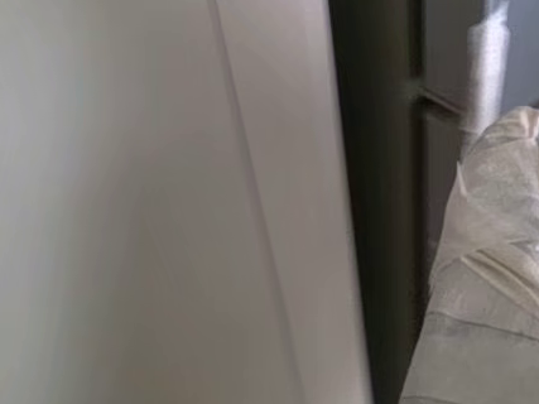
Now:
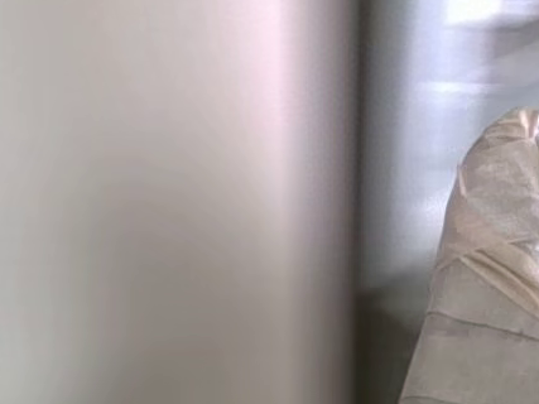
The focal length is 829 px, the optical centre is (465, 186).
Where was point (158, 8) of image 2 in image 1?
out of view
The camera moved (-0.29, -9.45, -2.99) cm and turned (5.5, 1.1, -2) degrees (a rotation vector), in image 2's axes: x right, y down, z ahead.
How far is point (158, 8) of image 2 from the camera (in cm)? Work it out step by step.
Match in image 1: out of view, so can't triangulate
Depth by eye ≈ 37.2 cm
